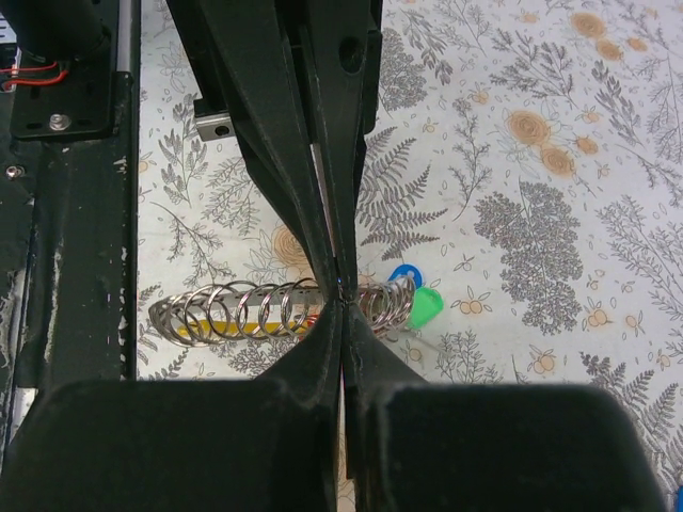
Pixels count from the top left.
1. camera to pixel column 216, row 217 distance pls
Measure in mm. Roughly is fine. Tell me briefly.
307 millimeters.
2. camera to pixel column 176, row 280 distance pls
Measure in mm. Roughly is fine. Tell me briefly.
285 millimeters.
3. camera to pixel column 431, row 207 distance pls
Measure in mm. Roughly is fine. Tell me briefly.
330 millimeters.
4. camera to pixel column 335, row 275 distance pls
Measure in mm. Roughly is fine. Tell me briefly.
145 millimeters.
